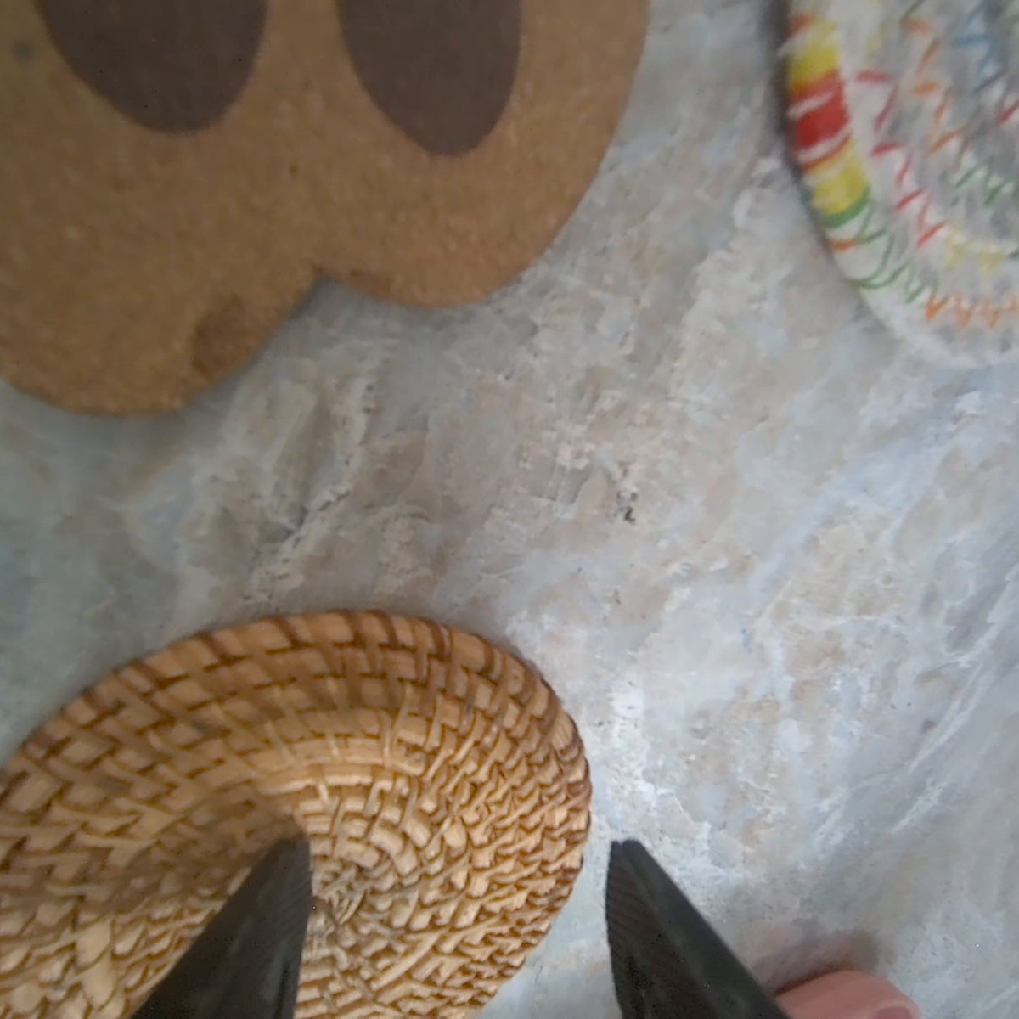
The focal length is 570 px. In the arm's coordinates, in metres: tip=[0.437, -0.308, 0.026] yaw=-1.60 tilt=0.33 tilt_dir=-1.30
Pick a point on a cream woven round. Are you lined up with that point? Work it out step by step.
Cream woven round: pixel (366, 730)
Where the gripper would land: (438, 823)
Error right in the picture ~ -0.012 m
Error up in the picture ~ 0.023 m
Picture right, in the arm's axes = (cos(yaw), sin(yaw)) = (cos(-1.60), sin(-1.60)) = (-0.029, -1.000)
Picture up, in the arm's axes = (-sin(yaw), cos(yaw)) = (1.000, -0.029)
Move = error right * picture right + error up * picture up = -0.012 * (-0.029, -1.000) + 0.023 * (1.000, -0.029) = (0.023, 0.011) m
Goal = tip + move = (0.437, -0.308) + (0.023, 0.011) = (0.460, -0.297) m
Length of the move = sqrt(0.023**2 + 0.011**2) = 0.025 m
Lined up (within 0.02 m)? 0.025 >= 0.02, so no
